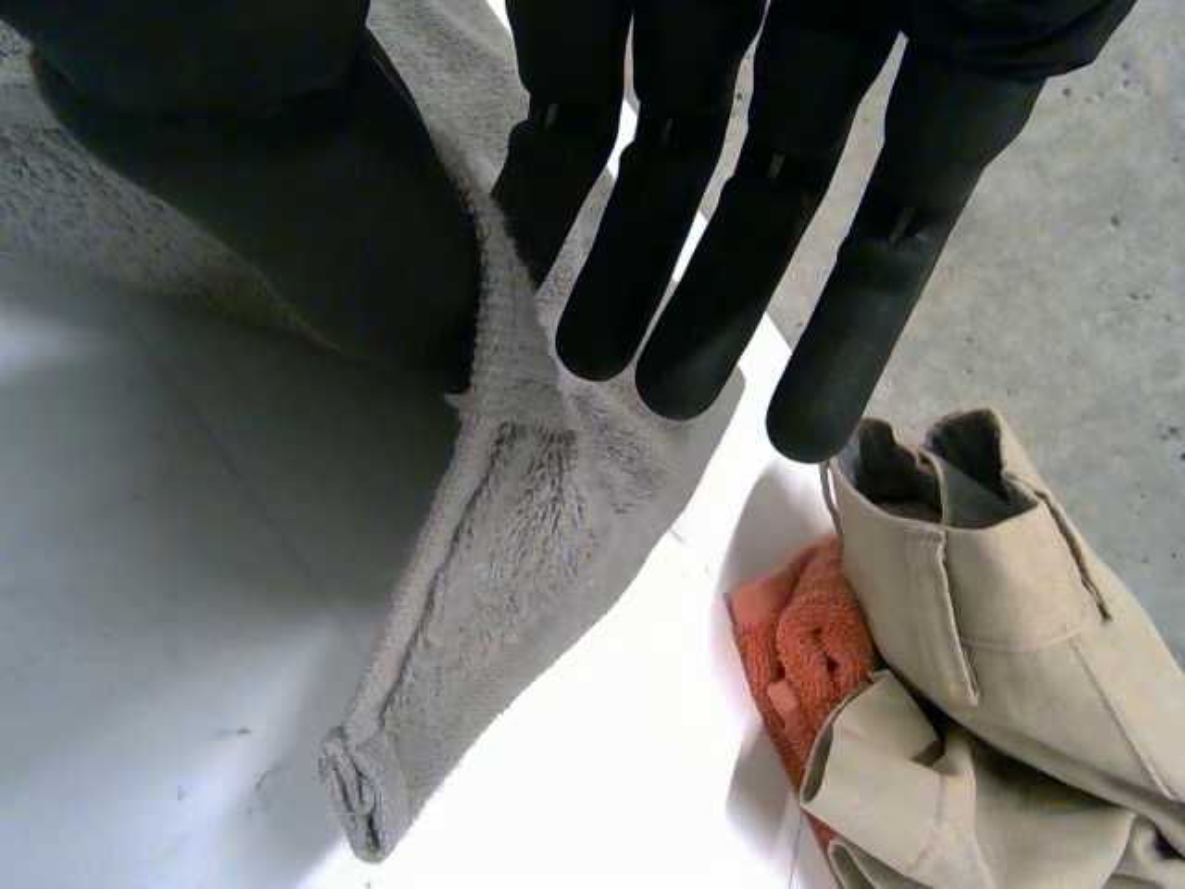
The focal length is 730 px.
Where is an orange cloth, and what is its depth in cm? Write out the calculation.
Location: (806, 649)
Edges: (749, 684), (873, 641)
Apparent size = sqrt((873 - 749)**2 + (684 - 641)**2) = 131 px
Physical size ~ 5.2 cm
Depth = focal length * physical size / apparent size = 730 * 5.2 / 131 = 29.0 cm
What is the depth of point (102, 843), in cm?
11.4
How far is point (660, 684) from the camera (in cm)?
24.6
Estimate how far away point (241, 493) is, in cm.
16.2
